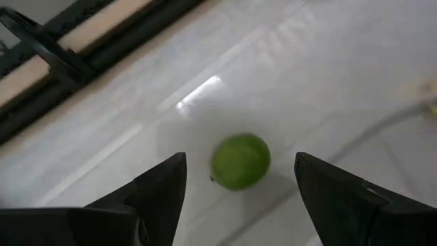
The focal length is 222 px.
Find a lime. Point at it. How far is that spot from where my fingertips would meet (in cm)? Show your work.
Where the fingertips would meet: pixel (241, 163), depth: about 11.0 cm
Lime: pixel (239, 162), depth: about 17.9 cm
Ahead = object depth - fingertip depth = 17.9 - 11.0 = 6.9 cm
Right of the fingertips: about 0.5 cm
Down from the fingertips: about 1.1 cm
Total distance = sqrt(ahead^2 + right^2 + down^2) = sqrt(6.9^2 + 0.5^2 + 1.1^2) = 7.0 cm
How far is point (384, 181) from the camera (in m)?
0.229
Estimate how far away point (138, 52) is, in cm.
20.2
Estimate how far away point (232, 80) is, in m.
0.210
